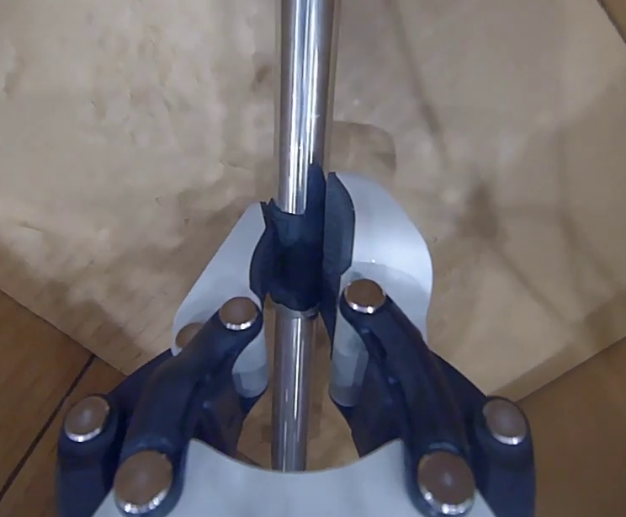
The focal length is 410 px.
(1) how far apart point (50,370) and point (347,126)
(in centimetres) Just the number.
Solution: 14.0
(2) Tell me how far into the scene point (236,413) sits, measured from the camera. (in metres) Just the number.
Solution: 0.090
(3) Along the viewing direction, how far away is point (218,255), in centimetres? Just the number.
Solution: 10.4
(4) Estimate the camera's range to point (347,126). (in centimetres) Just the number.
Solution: 12.3
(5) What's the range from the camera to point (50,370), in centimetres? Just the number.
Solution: 15.9
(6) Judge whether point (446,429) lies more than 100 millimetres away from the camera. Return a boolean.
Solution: False
